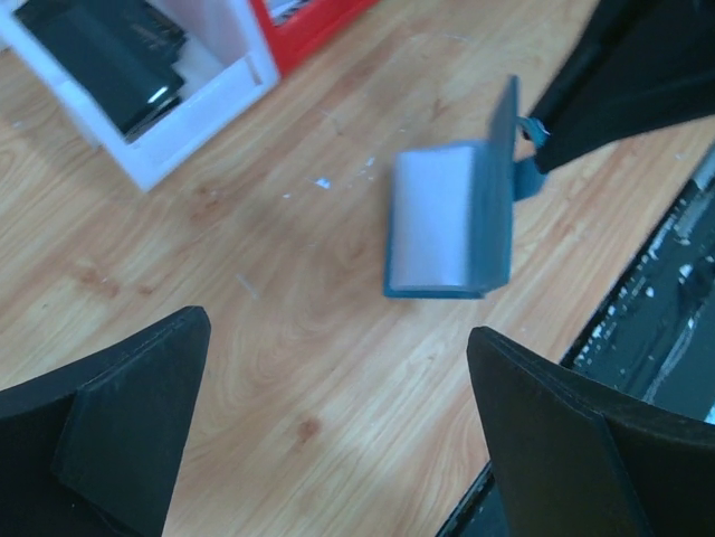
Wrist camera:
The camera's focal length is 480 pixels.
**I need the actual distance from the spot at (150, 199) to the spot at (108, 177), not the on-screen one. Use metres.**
0.031 metres

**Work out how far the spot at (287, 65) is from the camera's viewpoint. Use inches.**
12.9 inches

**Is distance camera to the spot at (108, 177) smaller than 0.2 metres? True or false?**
false

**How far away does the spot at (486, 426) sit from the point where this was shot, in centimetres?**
13.3 centimetres

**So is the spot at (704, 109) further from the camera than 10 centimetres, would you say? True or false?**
true

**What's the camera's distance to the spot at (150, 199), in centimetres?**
31.9 centimetres

